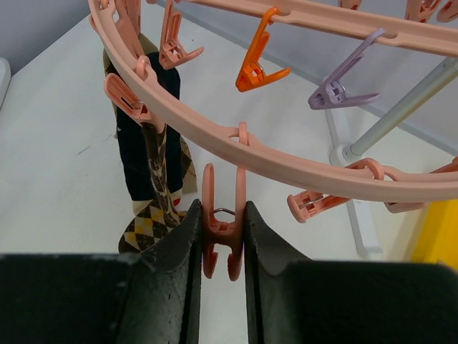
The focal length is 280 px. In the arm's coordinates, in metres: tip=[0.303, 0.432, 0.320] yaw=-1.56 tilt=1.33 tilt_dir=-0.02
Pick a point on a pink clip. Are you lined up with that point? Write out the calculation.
Pink clip: at (223, 233)
Where the gripper would land if it went straight down: (202, 271)
Error right in the picture ~ -0.002 m
Error up in the picture ~ -0.019 m (measured parallel to the ground, though from here the point appears above the landing spot)
Picture right, in the arm's axes = (cos(yaw), sin(yaw)) = (cos(-1.56), sin(-1.56)) = (0.011, -1.000)
Picture up, in the arm's axes = (-sin(yaw), cos(yaw)) = (1.000, 0.011)
Move = error right * picture right + error up * picture up = -0.002 * (0.011, -1.000) + (-0.019) * (1.000, 0.011) = (-0.019, 0.002) m
Target = tip + move = (0.303, 0.432) + (-0.019, 0.002) = (0.284, 0.434) m
Distance to move = sqrt((-0.019)**2 + 0.002**2) = 0.019 m
Lined up (within 0.02 m)? 0.019 < 0.02, so yes
